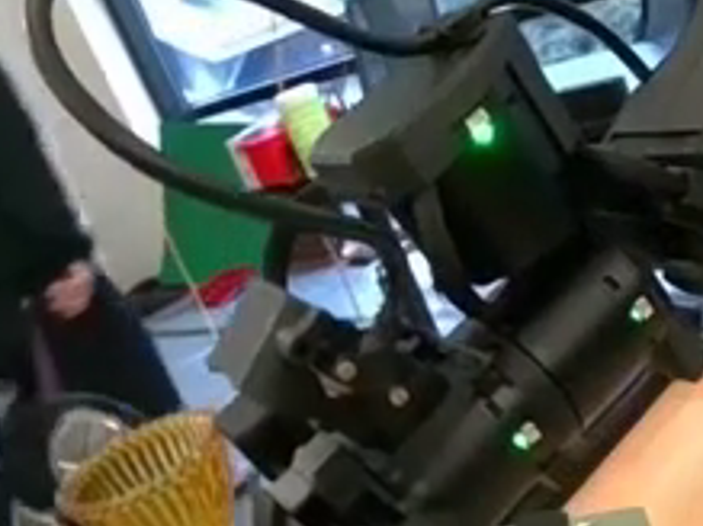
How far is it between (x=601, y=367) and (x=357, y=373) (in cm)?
8.6

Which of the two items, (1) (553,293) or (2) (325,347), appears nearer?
(2) (325,347)

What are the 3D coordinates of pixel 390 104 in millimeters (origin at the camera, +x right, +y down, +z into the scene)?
(13, -49, 332)

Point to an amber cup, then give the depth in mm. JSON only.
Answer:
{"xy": [152, 501], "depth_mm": 427}

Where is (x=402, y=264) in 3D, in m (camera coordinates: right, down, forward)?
(0.017, 0.001, 0.337)

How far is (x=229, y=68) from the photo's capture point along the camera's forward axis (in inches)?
196.59

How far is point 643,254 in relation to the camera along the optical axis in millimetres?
346

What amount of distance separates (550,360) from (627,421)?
0.472m

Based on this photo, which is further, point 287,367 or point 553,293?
point 553,293

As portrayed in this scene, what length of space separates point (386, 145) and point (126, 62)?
5185 millimetres

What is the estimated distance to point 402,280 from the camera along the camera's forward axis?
1.095ft

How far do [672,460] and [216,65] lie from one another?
4.527 meters

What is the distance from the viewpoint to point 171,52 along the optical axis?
5167 mm

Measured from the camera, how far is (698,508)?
63.2 cm

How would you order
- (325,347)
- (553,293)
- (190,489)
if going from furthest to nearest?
1. (190,489)
2. (553,293)
3. (325,347)

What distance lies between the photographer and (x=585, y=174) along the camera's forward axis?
339mm

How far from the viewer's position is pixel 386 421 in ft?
1.022

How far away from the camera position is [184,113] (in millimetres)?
5196
